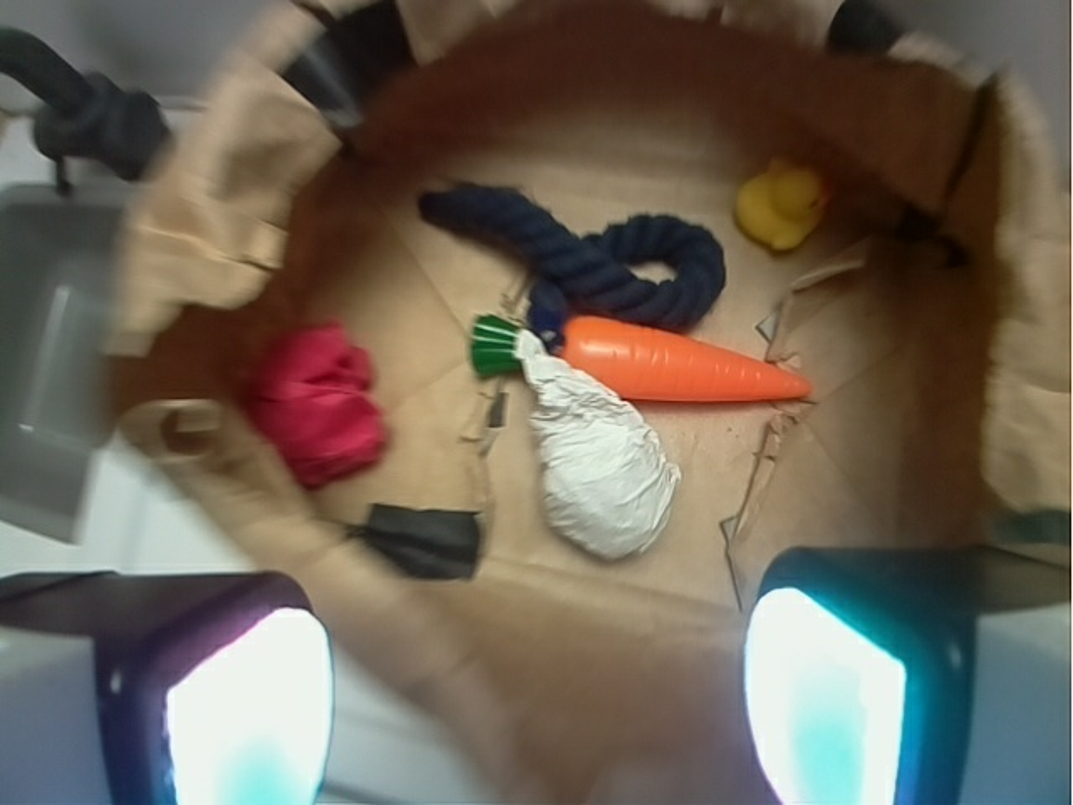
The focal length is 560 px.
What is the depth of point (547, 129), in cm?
23.1
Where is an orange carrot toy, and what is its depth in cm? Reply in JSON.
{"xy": [681, 364], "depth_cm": 20.8}
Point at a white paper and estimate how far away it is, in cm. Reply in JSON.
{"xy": [601, 460], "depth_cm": 17.8}
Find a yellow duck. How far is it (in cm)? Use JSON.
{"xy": [778, 203], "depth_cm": 21.4}
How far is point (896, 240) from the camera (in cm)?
21.0
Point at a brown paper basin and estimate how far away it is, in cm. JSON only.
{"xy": [202, 218], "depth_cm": 14.1}
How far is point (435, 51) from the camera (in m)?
0.158
